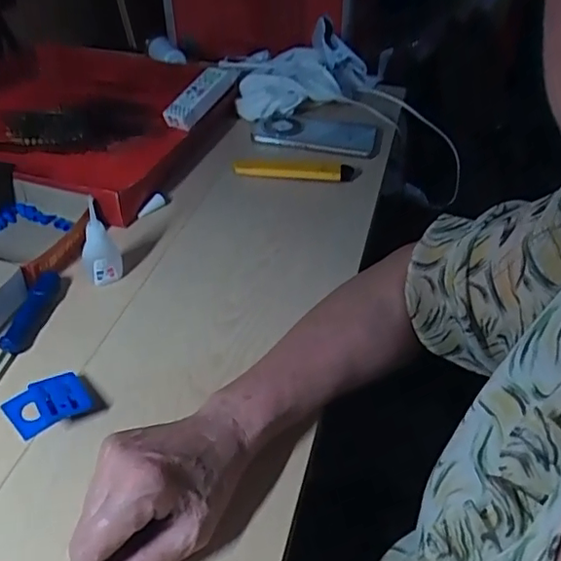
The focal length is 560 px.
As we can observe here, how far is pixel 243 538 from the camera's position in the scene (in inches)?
14.51

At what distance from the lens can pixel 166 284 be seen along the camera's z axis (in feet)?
1.79

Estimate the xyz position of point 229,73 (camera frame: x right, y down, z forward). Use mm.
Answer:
(-79, -320, 872)

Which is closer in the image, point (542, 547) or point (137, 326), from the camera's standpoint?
point (542, 547)

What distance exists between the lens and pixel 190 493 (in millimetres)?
335

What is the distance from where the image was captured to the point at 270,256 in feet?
1.96

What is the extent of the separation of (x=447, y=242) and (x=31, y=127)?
587 mm

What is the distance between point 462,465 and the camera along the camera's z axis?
0.33 meters

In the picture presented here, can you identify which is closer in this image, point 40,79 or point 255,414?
point 255,414

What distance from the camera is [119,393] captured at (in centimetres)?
43.8

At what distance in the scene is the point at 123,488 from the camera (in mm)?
317

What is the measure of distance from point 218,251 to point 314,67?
470mm

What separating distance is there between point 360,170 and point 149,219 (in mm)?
288

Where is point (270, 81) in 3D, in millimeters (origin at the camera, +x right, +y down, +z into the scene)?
(-16, -303, 859)

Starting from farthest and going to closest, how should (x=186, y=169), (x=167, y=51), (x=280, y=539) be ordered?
(x=167, y=51) → (x=186, y=169) → (x=280, y=539)

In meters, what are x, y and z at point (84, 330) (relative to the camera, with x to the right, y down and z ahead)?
(-0.174, 0.045, 0.501)

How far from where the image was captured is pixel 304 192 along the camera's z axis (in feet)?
2.25

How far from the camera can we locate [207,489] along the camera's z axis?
0.34 m

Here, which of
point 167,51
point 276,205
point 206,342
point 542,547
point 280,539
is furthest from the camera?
point 167,51

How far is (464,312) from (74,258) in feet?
1.22

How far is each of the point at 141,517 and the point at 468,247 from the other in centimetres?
29.1

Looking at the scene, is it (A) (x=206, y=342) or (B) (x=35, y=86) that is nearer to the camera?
(A) (x=206, y=342)

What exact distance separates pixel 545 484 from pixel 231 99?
75.3cm
